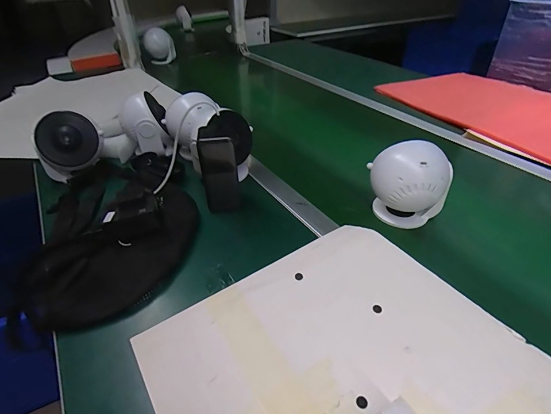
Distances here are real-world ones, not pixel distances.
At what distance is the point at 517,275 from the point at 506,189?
0.902ft

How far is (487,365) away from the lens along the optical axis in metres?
0.332

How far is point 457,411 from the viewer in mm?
297

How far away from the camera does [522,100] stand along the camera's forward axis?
0.962 m

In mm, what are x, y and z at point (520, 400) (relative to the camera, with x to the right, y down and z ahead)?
(227, 179, 306)

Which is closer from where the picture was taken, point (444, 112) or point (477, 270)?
point (444, 112)

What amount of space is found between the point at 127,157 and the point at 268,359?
53.7 cm

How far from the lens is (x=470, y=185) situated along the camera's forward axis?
1127 mm

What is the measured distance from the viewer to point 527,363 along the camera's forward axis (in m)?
0.330

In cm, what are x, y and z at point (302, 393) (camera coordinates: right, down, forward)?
(2.6, 17.8, 31.5)

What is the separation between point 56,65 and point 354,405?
1542 mm

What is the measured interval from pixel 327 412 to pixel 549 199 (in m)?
1.074

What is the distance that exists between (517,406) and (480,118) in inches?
33.19

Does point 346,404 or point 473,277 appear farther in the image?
point 473,277

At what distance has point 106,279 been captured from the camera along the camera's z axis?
42.8 centimetres

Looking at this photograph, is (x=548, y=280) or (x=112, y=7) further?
(x=112, y=7)

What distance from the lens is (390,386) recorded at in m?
0.316

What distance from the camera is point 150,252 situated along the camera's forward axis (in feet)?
1.508

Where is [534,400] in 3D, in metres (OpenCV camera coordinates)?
(0.240, 0.179, 0.306)

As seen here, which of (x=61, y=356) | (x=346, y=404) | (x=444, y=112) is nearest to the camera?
(x=346, y=404)

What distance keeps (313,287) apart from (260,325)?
83mm

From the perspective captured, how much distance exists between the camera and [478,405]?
0.302 m

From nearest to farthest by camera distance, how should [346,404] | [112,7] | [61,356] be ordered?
[346,404] < [61,356] < [112,7]
